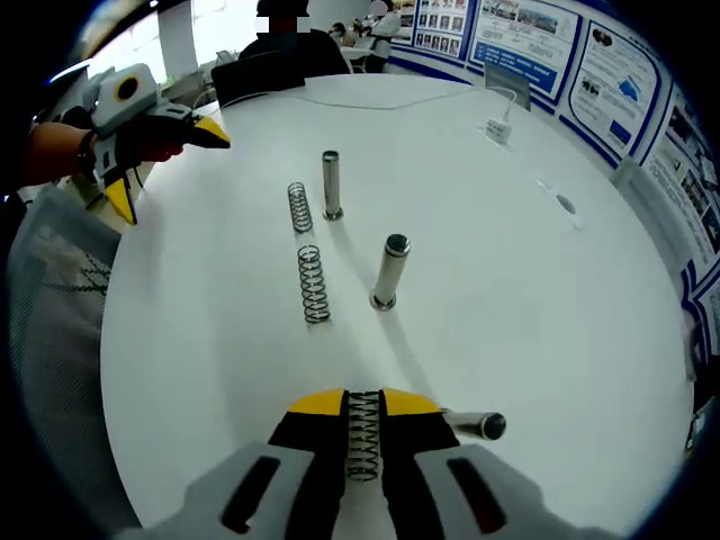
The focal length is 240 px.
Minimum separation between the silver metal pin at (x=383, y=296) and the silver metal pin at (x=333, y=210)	7.4 cm
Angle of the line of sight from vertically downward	33°
